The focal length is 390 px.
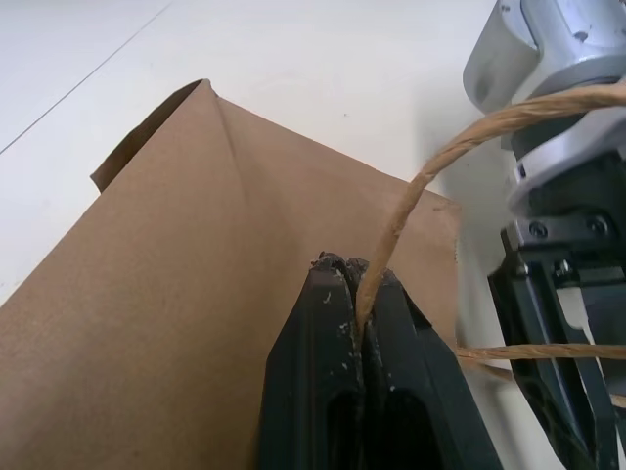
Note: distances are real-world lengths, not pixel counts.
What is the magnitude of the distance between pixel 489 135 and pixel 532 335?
0.078 meters

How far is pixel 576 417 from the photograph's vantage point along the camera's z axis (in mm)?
98

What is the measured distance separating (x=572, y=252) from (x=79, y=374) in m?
0.143

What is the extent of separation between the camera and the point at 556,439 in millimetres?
100

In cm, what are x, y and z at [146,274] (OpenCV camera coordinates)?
(-3.9, 1.0, 9.0)

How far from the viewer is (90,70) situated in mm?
376

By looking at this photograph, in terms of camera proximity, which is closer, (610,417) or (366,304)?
(366,304)

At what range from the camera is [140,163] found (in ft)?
0.357

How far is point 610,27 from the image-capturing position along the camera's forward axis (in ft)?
0.430

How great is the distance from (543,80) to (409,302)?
0.115 m

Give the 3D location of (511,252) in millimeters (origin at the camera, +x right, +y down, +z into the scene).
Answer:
(67, 6, 128)

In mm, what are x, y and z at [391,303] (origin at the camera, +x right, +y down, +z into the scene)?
(15, 13, 70)

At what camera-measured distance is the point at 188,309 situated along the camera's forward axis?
0.294 feet

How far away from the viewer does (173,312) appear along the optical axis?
3.45 inches

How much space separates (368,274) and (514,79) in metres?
0.123

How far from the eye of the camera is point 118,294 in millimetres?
85

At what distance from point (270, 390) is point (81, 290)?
52mm

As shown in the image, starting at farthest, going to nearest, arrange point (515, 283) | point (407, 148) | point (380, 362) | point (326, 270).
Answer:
point (407, 148), point (515, 283), point (326, 270), point (380, 362)

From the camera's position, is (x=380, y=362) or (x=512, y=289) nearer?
(x=380, y=362)

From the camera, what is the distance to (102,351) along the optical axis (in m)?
0.078

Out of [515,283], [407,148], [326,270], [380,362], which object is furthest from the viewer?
[407,148]

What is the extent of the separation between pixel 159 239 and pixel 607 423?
0.122 meters
